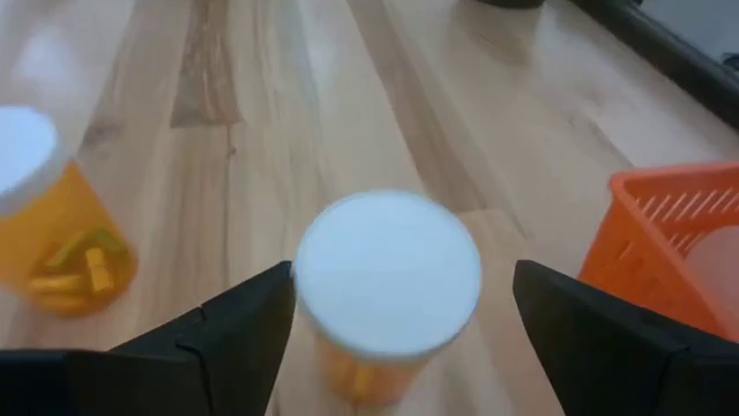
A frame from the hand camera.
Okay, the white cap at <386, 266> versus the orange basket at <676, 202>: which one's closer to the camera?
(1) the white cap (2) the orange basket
(1) the white cap

